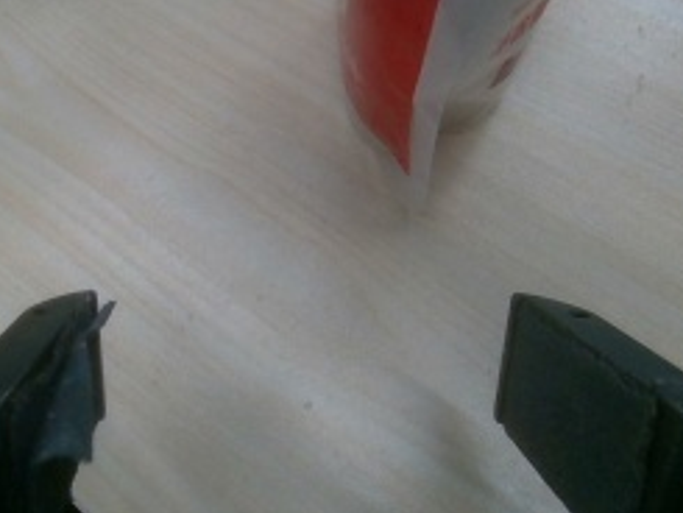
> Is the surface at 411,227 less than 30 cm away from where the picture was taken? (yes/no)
yes
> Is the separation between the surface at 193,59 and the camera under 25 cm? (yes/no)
yes
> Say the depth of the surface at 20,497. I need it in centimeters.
5.9
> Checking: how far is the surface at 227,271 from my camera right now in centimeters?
13.7
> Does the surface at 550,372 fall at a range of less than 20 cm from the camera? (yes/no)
yes
